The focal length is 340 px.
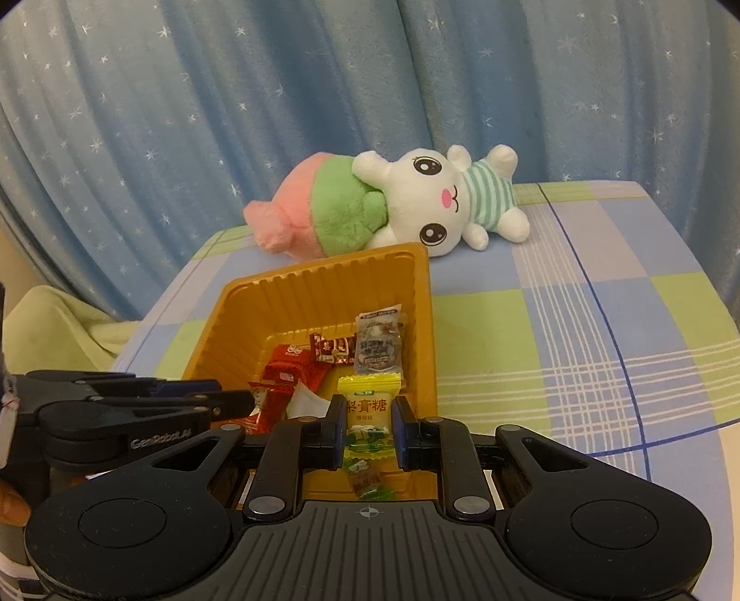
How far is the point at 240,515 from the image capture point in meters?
0.053

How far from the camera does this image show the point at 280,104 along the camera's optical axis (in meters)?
0.541

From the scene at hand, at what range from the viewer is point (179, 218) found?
0.743 m

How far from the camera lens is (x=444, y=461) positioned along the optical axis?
0.235 feet

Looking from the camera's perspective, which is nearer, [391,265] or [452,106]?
[391,265]

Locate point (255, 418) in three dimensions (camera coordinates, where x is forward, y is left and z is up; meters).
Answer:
(0.259, 0.092, -0.093)

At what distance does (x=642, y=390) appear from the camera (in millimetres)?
206

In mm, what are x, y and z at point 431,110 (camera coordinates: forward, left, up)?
(482, -95, 296)

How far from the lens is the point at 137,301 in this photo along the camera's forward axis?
1.002 m

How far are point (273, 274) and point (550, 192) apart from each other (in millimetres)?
393

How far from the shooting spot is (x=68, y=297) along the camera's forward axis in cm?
92.5

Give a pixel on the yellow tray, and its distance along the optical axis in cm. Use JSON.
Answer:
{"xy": [318, 282], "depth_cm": 33.5}

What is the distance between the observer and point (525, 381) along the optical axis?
0.252 metres

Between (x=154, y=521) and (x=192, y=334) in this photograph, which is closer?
(x=154, y=521)

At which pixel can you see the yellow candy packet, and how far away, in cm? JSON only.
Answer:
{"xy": [368, 408], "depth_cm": 14.0}

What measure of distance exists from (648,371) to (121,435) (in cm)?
34.4

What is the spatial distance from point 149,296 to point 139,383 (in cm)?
100.0

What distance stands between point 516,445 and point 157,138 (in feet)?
2.621

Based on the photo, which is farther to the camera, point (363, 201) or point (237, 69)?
point (237, 69)
